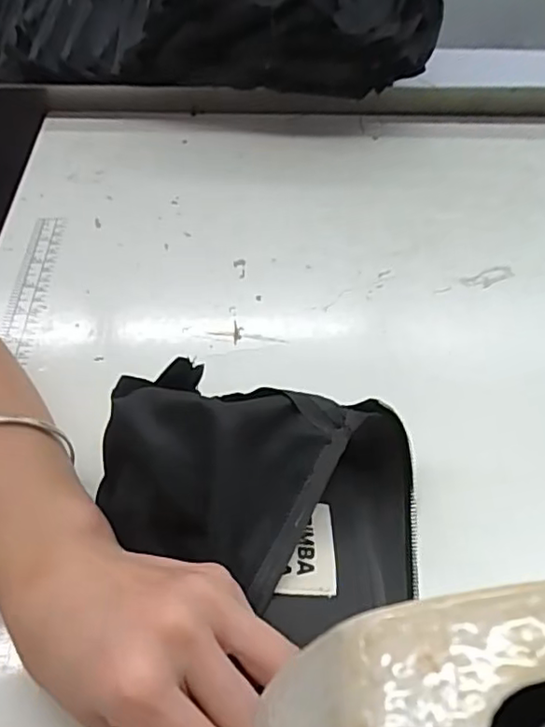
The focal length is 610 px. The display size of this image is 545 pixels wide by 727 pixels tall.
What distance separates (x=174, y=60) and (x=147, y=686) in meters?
0.491

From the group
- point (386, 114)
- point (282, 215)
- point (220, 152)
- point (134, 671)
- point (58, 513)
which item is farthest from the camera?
point (386, 114)

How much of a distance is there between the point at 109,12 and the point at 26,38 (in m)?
0.101

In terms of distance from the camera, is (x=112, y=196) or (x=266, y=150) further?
(x=266, y=150)

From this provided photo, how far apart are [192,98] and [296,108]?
9.3 cm

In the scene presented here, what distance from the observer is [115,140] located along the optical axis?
530 millimetres

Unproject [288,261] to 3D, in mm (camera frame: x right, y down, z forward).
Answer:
(11, -70, 432)

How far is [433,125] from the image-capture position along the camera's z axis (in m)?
0.578

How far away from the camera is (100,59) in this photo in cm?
55.5

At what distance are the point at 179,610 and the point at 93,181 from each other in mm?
377

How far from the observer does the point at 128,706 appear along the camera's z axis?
18.1 cm

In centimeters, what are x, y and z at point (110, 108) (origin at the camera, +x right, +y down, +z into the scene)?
(-14.6, -22.9, 56.0)

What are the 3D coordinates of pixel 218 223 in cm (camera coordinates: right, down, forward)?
(-3.9, -10.0, 44.7)

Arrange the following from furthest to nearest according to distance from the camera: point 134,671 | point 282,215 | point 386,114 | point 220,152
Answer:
1. point 386,114
2. point 220,152
3. point 282,215
4. point 134,671

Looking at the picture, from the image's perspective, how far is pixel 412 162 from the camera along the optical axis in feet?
1.751

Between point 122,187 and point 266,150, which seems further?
point 266,150

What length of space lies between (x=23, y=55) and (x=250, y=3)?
21.6 cm

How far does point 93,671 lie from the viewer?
188 mm

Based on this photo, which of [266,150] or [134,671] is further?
[266,150]

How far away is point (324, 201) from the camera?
18.76 inches

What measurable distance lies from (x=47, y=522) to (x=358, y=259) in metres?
0.290

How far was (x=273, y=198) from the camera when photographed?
0.473 m

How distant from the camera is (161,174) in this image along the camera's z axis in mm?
494
